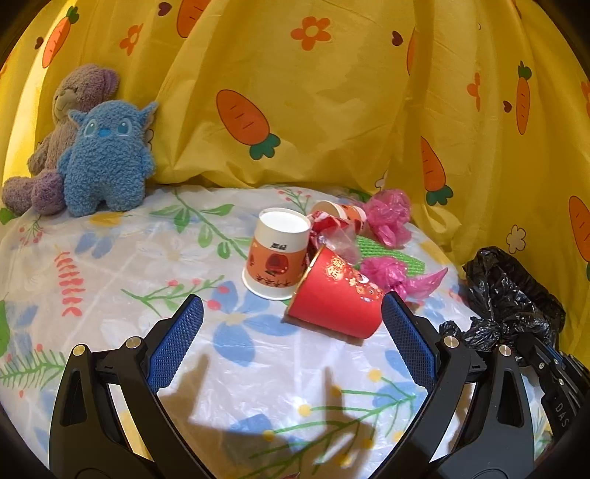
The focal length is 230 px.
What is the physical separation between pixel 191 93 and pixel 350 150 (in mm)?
299

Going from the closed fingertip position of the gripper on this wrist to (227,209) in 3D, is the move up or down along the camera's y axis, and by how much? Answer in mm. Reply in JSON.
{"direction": "up", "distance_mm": 75}

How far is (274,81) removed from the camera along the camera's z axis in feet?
1.165

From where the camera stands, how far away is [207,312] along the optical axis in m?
0.197

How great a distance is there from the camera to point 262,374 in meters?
0.155

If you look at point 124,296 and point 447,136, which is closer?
point 124,296

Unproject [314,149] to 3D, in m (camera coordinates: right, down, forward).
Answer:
(0.042, -0.164, 0.407)

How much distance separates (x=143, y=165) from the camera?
1.029 feet

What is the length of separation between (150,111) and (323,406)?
46.2cm

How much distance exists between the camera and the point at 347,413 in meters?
0.132

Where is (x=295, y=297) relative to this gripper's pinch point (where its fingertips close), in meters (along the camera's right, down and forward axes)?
(0.003, 0.019, 0.056)

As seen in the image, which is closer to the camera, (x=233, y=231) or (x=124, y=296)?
(x=124, y=296)

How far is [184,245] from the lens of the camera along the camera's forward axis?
0.273 meters

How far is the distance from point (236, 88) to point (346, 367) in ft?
1.516

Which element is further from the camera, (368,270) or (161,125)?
(161,125)

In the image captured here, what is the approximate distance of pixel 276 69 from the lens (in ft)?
1.122

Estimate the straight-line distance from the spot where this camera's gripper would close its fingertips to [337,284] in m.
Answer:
0.068

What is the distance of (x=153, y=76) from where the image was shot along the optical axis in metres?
0.282

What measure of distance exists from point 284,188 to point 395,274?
287mm

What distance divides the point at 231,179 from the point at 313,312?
306 mm

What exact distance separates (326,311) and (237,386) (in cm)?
9.8

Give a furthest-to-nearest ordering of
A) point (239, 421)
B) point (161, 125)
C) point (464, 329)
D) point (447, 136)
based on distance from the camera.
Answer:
point (447, 136), point (161, 125), point (464, 329), point (239, 421)

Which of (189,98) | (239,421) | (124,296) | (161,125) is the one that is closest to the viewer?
(239,421)

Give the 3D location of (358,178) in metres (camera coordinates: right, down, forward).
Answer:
(0.145, -0.121, 0.461)

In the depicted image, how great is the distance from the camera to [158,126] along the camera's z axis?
31.4 cm

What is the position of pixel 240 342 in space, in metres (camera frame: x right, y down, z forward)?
(-0.045, 0.095, 0.178)

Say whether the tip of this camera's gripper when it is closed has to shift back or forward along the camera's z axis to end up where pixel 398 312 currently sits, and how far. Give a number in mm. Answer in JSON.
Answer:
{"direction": "back", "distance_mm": 42}
